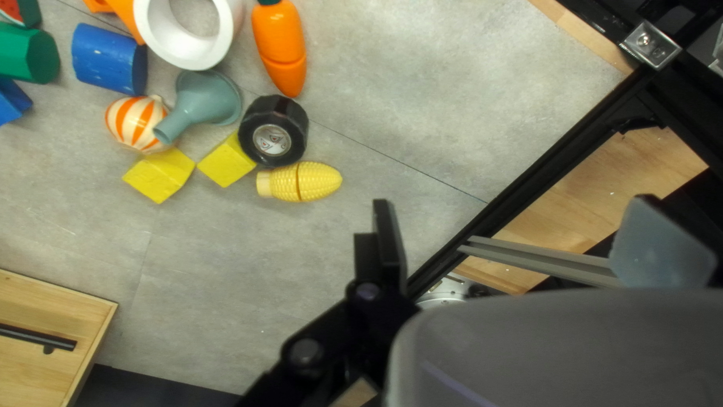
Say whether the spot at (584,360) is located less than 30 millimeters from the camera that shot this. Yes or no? no
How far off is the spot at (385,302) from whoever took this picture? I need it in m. 0.101 meters
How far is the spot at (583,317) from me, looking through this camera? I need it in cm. 7.7 centimeters
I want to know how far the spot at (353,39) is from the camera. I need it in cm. 30.9 centimeters
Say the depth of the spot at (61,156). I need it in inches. 15.7 inches
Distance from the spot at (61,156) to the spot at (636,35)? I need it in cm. 51.4 centimeters
